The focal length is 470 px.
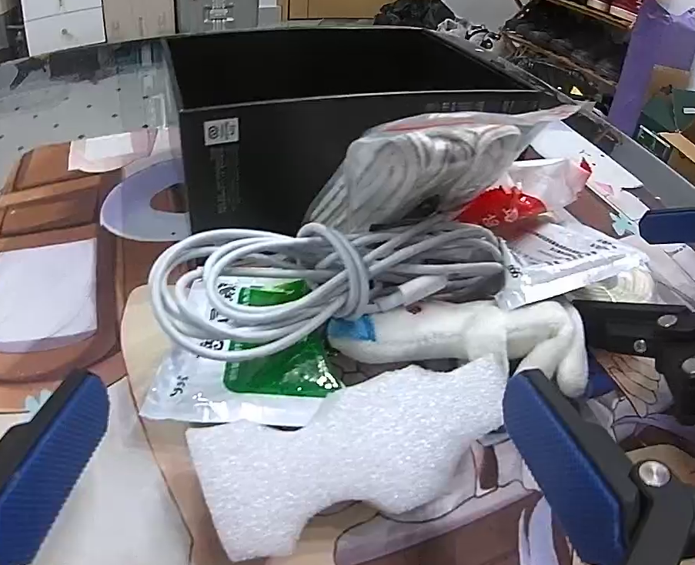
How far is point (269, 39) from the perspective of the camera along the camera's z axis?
252mm

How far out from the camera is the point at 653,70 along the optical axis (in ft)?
3.64

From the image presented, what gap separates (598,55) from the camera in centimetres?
136.3

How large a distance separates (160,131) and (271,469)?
10.27 inches

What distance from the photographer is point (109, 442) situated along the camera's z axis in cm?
13.7

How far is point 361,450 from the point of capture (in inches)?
4.68

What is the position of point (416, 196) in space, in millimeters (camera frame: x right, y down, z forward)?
(22, -27, 147)

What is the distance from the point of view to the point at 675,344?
125mm

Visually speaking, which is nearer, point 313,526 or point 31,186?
point 313,526

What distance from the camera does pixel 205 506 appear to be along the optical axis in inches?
5.04

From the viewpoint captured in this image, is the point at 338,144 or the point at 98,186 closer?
the point at 338,144

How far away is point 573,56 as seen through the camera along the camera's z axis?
55.75 inches

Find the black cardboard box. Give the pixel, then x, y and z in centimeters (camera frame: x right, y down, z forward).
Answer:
[349,109], at (0.2, -6.8, 17.9)

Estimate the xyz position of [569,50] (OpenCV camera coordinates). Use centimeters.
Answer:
(82.4, -80.9, 142.7)

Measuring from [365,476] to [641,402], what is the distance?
13.2 centimetres

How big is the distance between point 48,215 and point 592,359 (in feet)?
0.92

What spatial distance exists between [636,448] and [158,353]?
7.48 inches

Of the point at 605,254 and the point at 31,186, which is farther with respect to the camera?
the point at 31,186

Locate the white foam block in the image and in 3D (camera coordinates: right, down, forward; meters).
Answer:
[349, 456], at (0.001, 0.045, 0.118)
